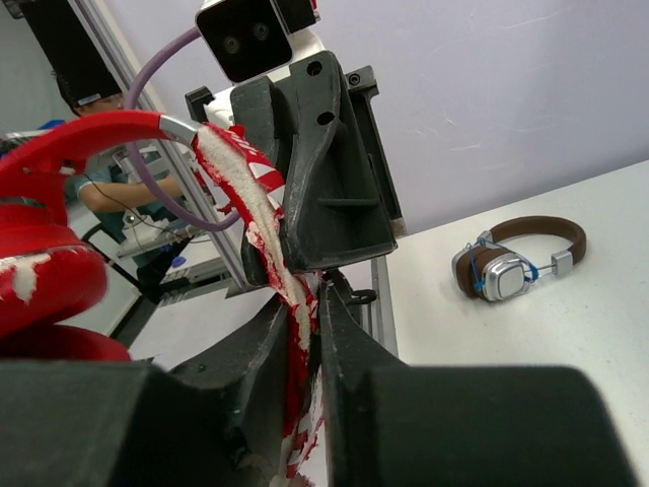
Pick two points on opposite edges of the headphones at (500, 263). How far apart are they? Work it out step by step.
Actual span ≈ 22.3 cm
Endpoints: (457, 284), (580, 226)
Span in pixels = √((580 - 457)² + (284 - 226)²) = 136 px
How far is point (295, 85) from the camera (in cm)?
18.9
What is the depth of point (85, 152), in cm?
15.0
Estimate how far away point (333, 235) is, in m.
0.157
